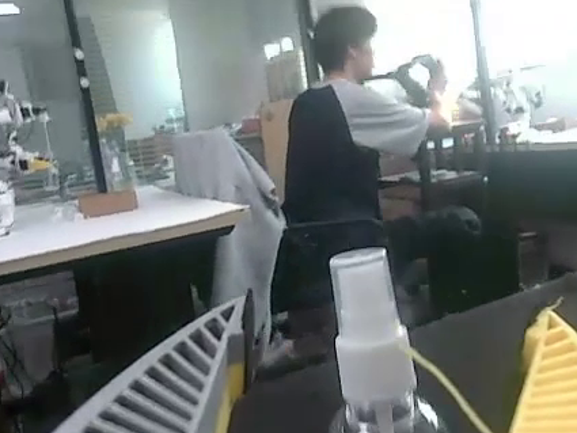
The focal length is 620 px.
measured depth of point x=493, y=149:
2363 millimetres
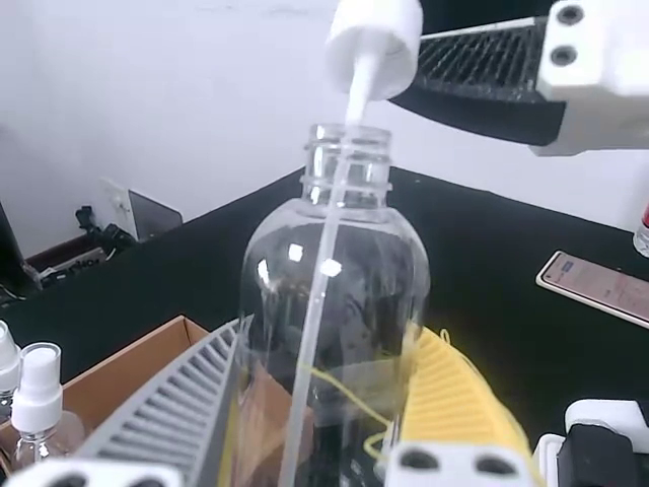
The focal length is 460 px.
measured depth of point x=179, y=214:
1350 millimetres
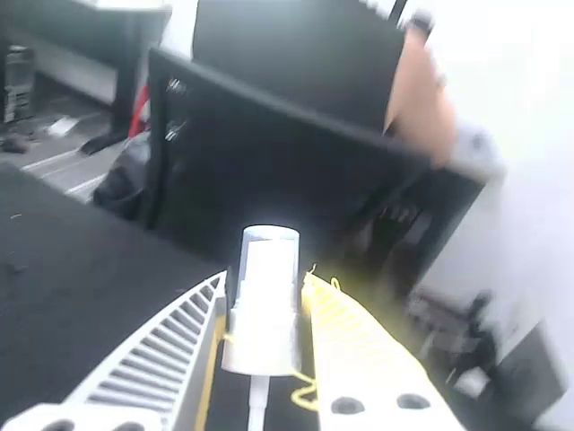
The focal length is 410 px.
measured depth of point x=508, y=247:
1543 millimetres
